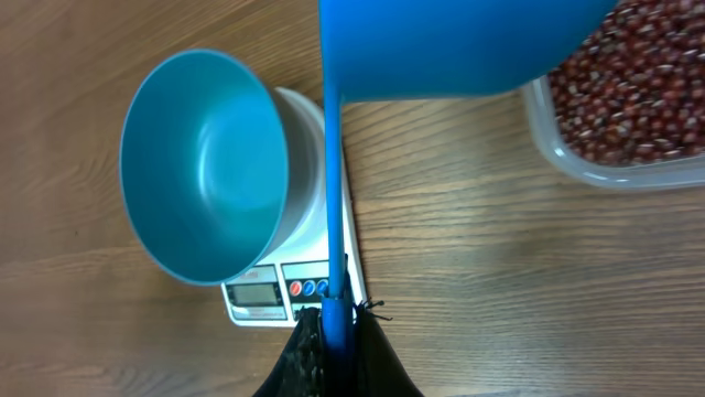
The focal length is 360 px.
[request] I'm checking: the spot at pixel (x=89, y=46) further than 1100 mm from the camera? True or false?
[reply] false
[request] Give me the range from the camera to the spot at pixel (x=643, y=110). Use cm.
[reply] 18.5
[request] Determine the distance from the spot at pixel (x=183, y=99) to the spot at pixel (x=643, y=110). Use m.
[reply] 0.312
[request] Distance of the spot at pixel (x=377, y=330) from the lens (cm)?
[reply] 7.8
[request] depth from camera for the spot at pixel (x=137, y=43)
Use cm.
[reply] 42.7
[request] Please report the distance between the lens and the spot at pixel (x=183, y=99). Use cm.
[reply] 29.3
